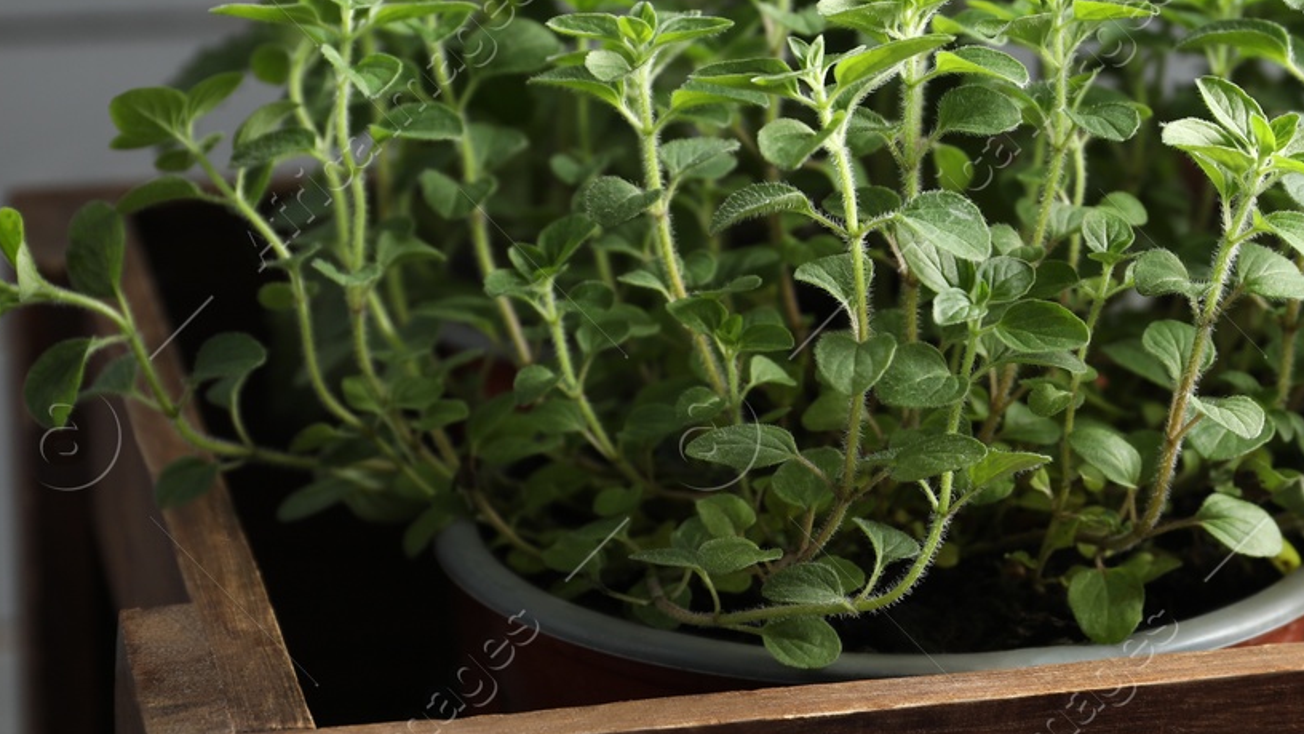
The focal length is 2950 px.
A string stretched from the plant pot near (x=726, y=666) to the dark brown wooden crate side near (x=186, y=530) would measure nine centimetres.
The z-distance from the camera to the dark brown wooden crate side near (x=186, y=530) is forty-three centimetres.
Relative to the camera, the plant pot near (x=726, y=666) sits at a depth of forty centimetres.
